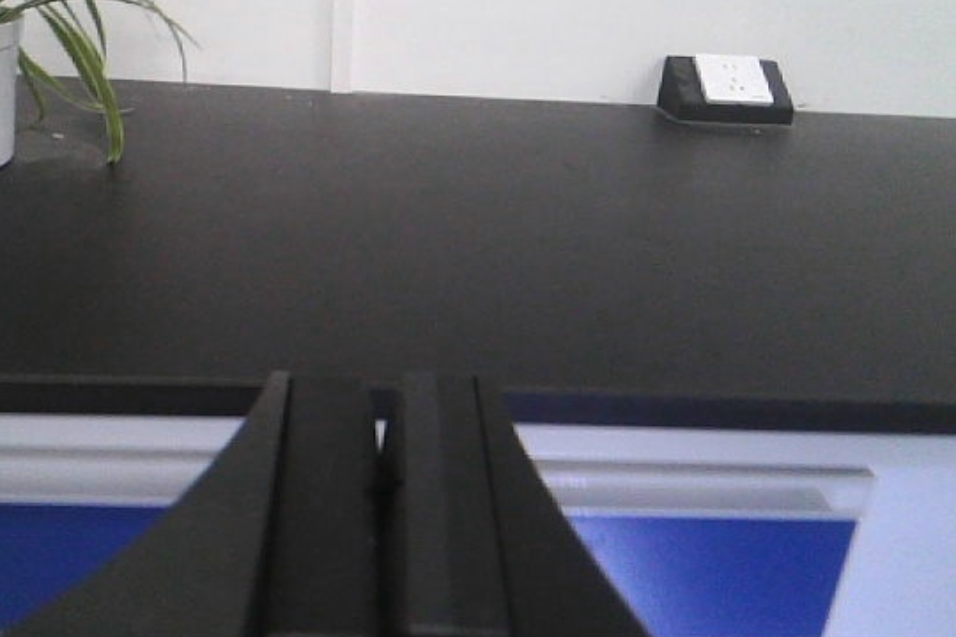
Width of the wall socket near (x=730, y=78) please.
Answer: Roughly 9.0 cm
